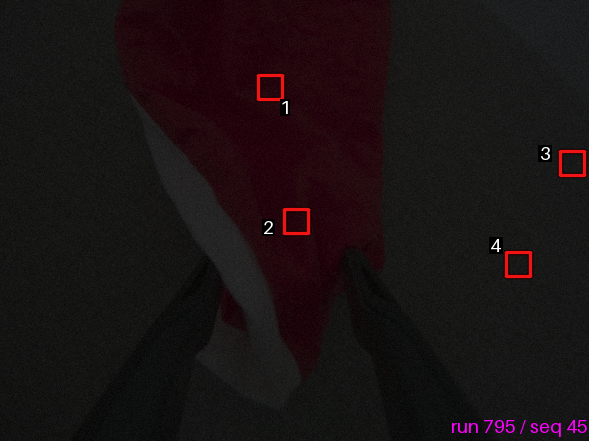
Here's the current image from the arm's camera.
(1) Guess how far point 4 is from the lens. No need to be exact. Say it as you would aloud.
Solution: Nineteen centimetres.
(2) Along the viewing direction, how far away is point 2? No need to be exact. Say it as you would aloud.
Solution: Thirteen centimetres.
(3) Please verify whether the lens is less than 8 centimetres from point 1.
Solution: Nope.
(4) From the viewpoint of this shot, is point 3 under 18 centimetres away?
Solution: Nope.
